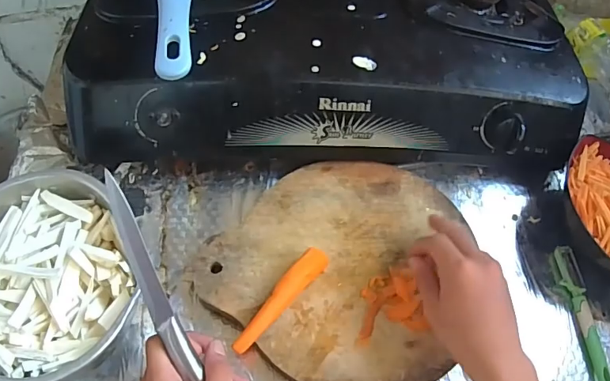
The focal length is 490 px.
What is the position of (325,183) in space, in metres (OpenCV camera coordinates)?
(0.020, -0.006, 0.489)

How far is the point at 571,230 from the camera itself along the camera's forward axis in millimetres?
467

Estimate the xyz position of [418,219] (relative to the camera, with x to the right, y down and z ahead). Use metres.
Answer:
(0.113, 0.028, 0.476)

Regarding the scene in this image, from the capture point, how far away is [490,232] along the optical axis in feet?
1.625

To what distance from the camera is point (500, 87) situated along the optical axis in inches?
18.65

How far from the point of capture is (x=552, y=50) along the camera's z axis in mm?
523

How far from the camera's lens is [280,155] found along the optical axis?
526 mm

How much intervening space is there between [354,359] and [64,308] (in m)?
0.250

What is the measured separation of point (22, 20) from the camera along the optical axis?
83.2 cm

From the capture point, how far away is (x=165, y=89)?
0.447 m

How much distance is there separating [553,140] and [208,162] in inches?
15.28

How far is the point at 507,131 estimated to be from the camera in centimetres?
47.3

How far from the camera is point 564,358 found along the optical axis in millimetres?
416

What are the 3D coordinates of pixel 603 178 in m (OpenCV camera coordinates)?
(0.346, -0.026, 0.494)
